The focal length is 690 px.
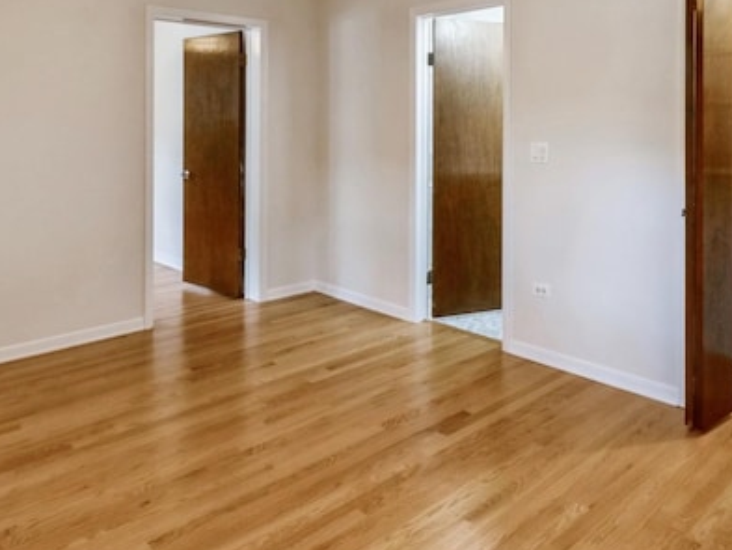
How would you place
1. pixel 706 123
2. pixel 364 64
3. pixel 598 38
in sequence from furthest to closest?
pixel 364 64 → pixel 598 38 → pixel 706 123

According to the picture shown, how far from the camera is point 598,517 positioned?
2.39 meters

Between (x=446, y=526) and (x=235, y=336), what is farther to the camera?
(x=235, y=336)

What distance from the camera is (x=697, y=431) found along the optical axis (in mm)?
3026

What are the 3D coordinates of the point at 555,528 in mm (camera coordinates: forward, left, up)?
(2330, -664, -885)

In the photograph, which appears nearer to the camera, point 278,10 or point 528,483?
point 528,483

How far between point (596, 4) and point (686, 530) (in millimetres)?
2649

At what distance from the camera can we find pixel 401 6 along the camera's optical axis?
4.88 metres

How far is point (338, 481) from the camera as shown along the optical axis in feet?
8.91

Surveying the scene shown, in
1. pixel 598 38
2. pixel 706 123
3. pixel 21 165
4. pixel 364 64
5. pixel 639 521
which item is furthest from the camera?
pixel 364 64

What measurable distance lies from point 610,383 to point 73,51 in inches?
149

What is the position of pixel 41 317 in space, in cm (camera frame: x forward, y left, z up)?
(450, 202, -27)

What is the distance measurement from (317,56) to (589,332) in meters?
3.30

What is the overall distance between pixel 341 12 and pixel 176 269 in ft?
10.1

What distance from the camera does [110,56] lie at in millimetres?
4610

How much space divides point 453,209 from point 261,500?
2.99 meters

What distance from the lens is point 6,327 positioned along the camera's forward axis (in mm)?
4359

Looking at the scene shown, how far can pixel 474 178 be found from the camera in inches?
202

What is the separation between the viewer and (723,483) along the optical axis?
101 inches

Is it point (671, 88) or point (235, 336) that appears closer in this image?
point (671, 88)

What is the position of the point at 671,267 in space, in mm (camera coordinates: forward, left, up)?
(3365, -1555, 38)

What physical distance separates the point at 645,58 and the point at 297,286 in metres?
3.41

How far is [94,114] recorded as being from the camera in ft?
15.0
